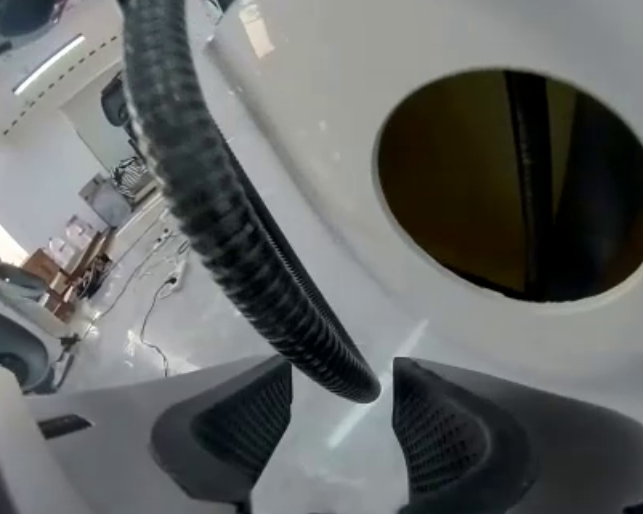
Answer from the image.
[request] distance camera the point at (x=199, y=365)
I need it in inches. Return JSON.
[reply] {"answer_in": 29.7}
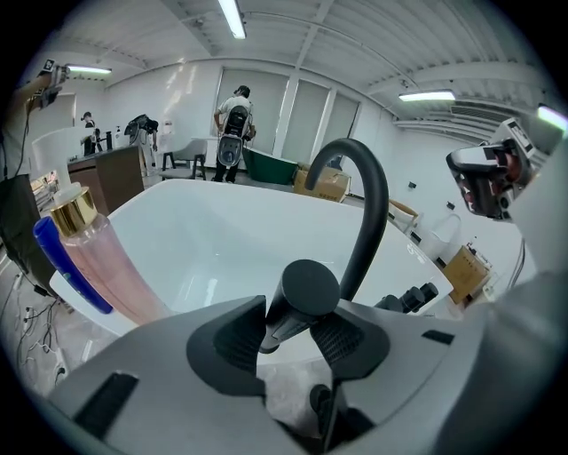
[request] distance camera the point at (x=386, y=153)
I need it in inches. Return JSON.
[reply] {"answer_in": 118.5}
